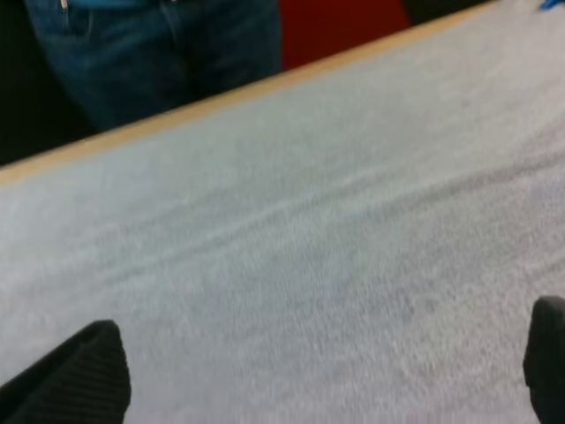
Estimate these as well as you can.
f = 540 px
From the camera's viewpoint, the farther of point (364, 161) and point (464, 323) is point (364, 161).
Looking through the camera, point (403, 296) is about 37.2 centimetres away.
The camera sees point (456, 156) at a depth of 45.9 centimetres.
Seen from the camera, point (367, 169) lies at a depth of 46.3 centimetres.
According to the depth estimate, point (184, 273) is 41.4 centimetres from the camera.
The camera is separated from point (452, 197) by 42.8 centimetres.
